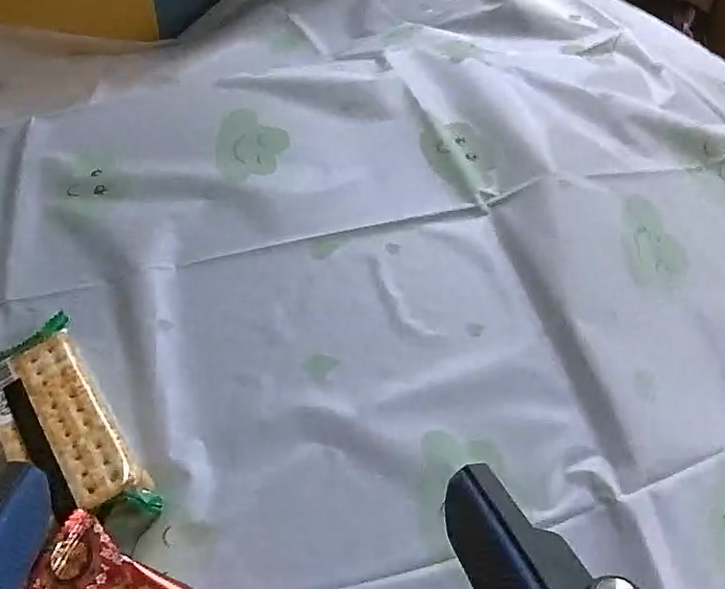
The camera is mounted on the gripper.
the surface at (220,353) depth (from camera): 252 millimetres.
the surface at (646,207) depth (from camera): 317 millimetres.
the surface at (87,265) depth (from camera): 279 millimetres.
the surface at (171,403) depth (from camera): 235 millimetres.
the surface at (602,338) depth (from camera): 262 millimetres.
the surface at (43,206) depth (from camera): 306 millimetres.
